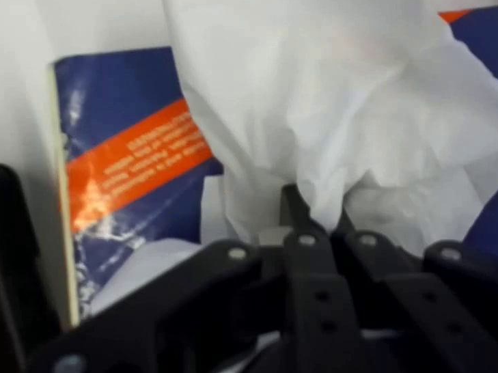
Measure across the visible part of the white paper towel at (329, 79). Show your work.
True span ≈ 9.5 cm
Edges: (180, 79), (495, 79)
Span in pixels = 495 − 180 = 315 px
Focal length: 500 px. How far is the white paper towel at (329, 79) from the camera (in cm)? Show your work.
Depth = focal length × true span / span in pixels = 500 × 9.5 / 315 = 15.1 cm
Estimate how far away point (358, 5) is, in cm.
16.4
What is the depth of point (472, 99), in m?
0.151
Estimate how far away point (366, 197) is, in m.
0.151
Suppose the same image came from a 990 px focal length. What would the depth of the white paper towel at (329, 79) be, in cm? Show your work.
Depth = focal length × true span / span in pixels = 990 × 9.5 / 315 = 29.9 cm
